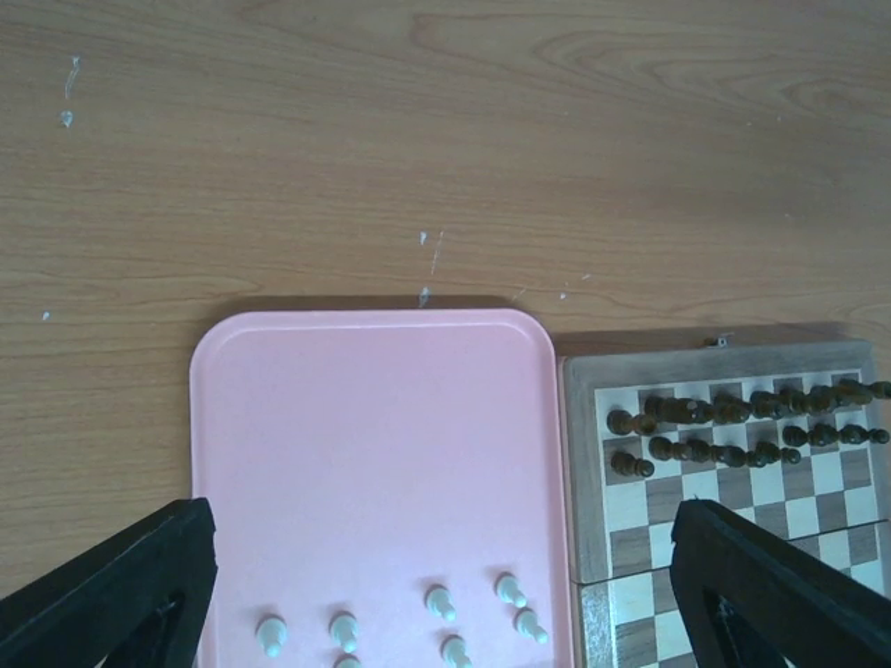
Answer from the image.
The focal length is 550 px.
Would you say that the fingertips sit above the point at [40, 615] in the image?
yes
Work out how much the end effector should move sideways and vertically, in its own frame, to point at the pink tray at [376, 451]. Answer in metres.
0.040 m to the left, 0.128 m down
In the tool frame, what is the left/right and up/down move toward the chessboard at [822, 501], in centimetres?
28.8 cm to the right, 21.4 cm down
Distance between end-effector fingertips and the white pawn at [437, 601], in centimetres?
approximately 26.3 cm
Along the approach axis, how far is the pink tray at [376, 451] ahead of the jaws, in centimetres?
approximately 19.5 cm
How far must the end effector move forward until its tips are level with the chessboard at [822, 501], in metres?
approximately 0.249 m
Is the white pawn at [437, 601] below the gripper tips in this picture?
yes
